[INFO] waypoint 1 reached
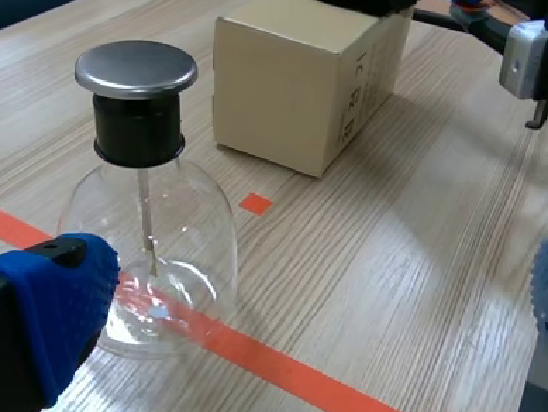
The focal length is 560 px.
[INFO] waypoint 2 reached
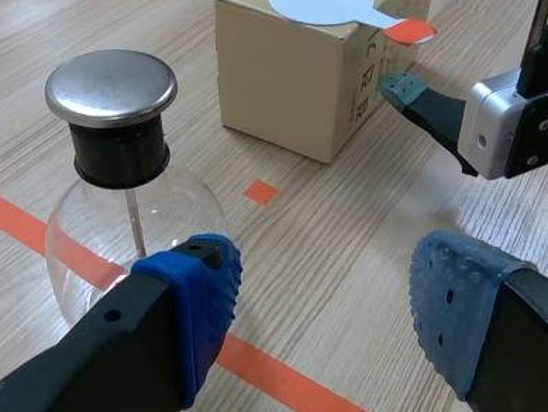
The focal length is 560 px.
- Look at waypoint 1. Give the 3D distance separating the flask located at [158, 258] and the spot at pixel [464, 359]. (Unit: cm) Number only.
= 18
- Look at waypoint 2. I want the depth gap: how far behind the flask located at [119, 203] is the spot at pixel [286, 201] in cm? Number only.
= 15
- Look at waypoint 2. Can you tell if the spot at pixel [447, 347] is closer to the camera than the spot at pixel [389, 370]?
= Yes.
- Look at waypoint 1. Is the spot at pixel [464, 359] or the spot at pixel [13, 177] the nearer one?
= spot at pixel [464, 359]
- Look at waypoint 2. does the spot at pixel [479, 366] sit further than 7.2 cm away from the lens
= Yes.
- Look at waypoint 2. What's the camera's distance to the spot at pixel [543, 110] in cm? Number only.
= 23
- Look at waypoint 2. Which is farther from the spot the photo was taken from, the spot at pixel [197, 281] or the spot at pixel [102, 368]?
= spot at pixel [197, 281]
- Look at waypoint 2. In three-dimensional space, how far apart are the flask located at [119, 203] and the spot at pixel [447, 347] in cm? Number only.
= 16
